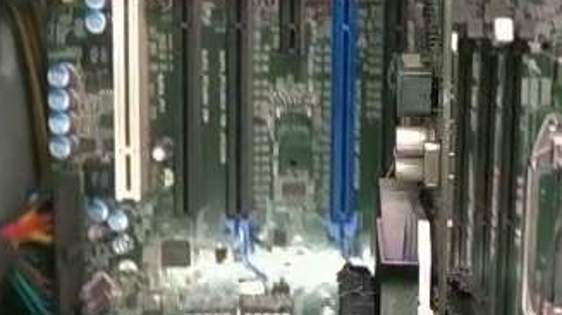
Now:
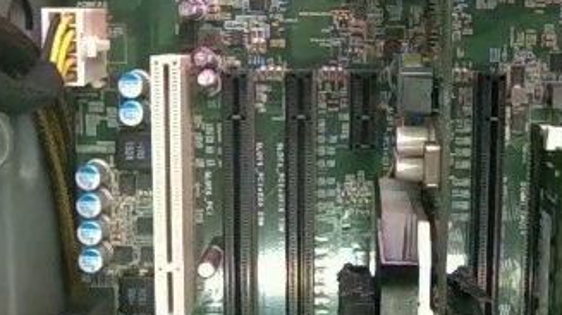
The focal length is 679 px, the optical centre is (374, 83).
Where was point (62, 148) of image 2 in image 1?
[36, 51]
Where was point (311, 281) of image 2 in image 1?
[249, 170]
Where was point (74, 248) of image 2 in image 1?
[46, 136]
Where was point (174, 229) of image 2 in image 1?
[132, 118]
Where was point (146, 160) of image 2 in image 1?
[108, 63]
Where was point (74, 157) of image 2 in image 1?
[46, 59]
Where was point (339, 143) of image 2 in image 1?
[272, 51]
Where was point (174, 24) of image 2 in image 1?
out of view
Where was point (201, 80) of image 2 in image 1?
out of view
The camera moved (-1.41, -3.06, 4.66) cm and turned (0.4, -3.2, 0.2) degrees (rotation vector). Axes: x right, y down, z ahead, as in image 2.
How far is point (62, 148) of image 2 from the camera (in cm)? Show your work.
In image 1: (36, 51)
Lens distortion: small
Without the rotation = (36, 51) rotated by (-0.4, 3.2, -0.2) degrees = (82, 58)
Shift in y = 58 - 148 = -90 px
Pixels from centre = 58 - 83 = -25 px
Depth = (focal length × move down - pixels from centre × move ahead) / shift = (679 × (-3.06) - (-25) × 4.66) / (-90) = (-2077.74 - (-116.5)) / (-90) = -1961.24 / (-90) = 21.8 cm
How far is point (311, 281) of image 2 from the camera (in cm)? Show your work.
In image 1: (249, 170)
Lens distortion: small
Without the rotation = (249, 170) rotated by (-0.4, 3.2, -0.2) degrees = (288, 174)
Shift in y = 174 - 281 = -107 px
Pixels from centre = 174 - 83 = 91 px
Depth = (focal length × move down - pixels from centre × move ahead) / shift = (679 × (-3.06) - 91 × 4.66) / (-107) = (-2077.74 - 424.06) / (-107) = -2501.8 / (-107) = 23.4 cm
